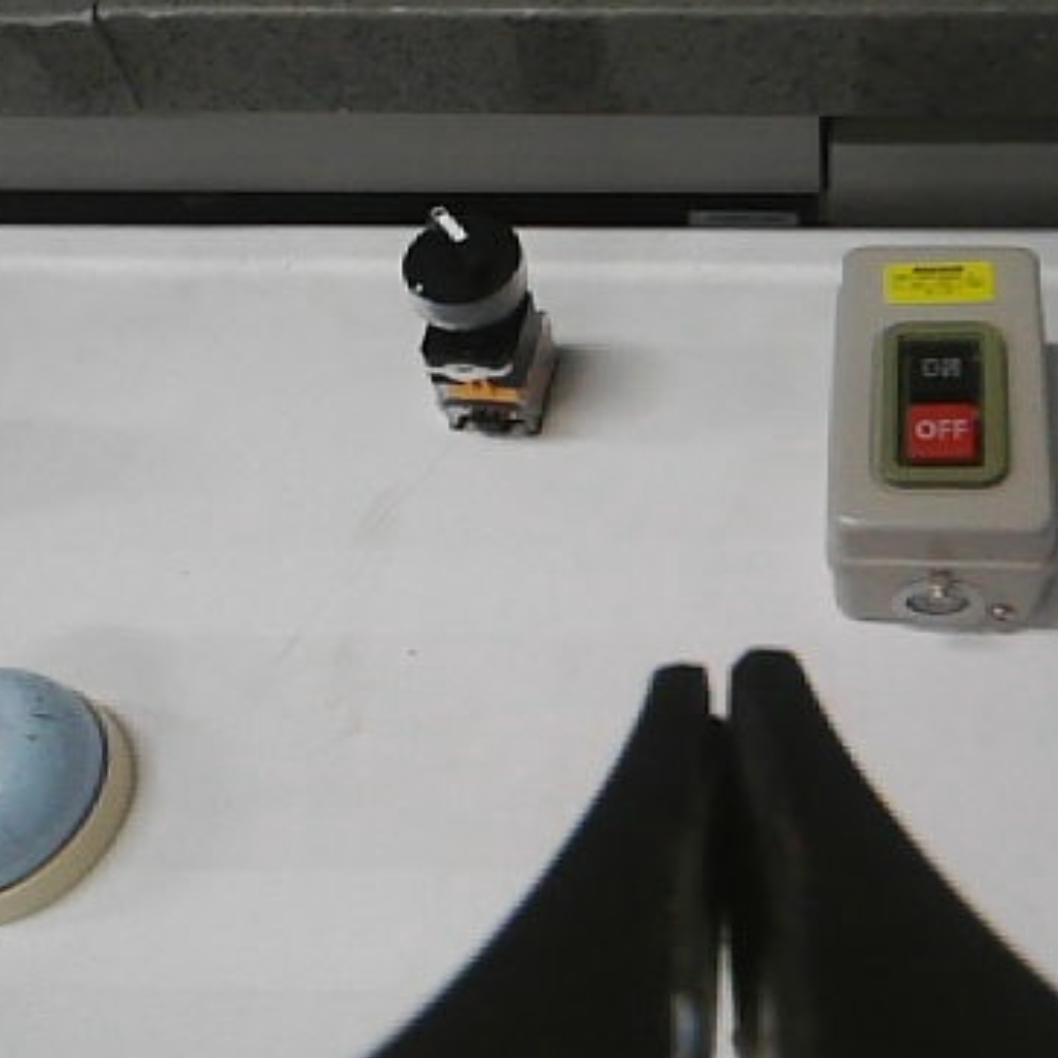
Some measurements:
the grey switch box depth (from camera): 36 centimeters
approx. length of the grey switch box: 11 centimeters
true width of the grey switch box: 6 centimeters
